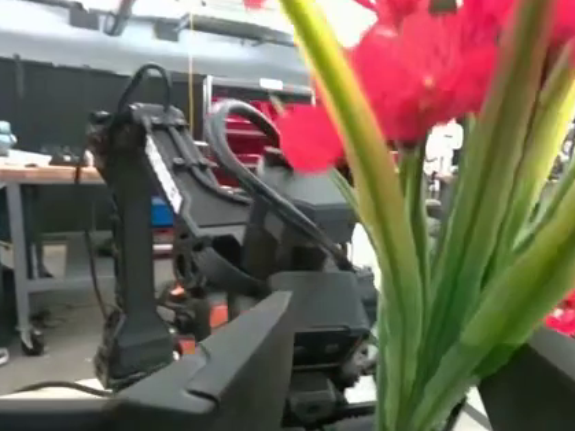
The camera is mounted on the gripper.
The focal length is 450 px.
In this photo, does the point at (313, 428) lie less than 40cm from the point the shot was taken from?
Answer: yep
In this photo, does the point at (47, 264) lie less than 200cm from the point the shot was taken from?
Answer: nope
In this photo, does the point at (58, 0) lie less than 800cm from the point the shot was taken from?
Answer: yep
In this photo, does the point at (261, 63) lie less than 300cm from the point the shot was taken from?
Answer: nope
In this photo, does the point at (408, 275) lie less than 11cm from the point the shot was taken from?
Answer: yep
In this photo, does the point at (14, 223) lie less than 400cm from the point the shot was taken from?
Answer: yep
